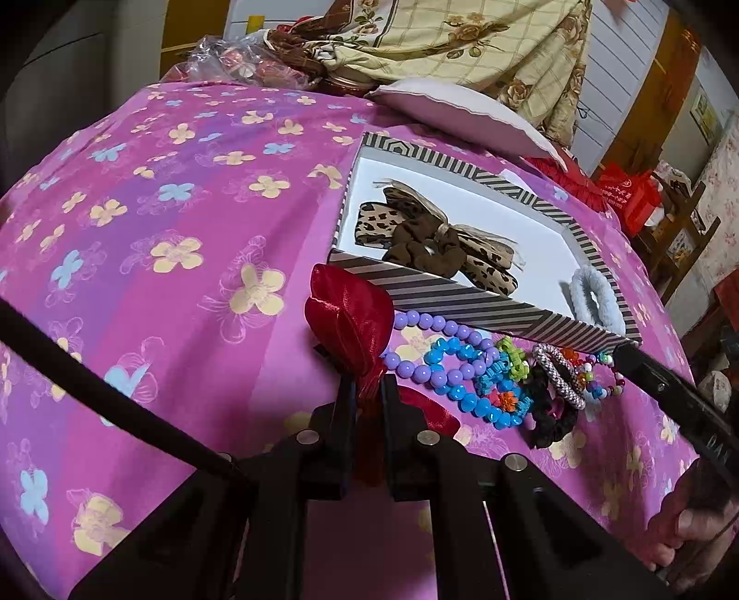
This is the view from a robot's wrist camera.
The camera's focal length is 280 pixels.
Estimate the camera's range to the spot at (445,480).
approx. 6.0cm
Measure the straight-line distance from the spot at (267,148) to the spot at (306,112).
approx. 15.7cm
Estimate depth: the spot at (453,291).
approx. 16.0cm
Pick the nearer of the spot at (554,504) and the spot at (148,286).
the spot at (554,504)
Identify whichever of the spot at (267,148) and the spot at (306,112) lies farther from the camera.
the spot at (306,112)
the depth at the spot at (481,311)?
approx. 17.3cm
